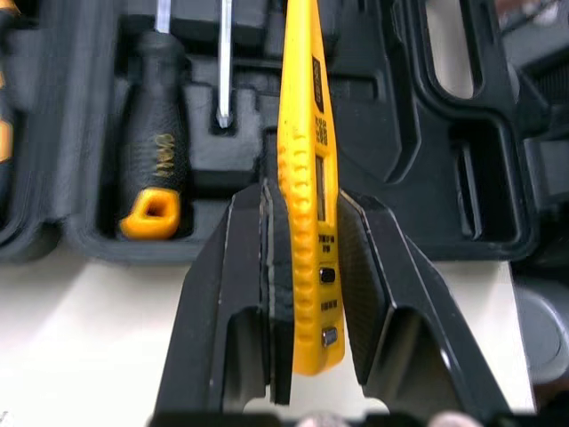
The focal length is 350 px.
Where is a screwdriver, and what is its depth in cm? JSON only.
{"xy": [155, 156], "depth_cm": 12.2}
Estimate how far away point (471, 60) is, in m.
0.161
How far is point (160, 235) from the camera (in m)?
0.115
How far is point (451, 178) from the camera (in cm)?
14.4
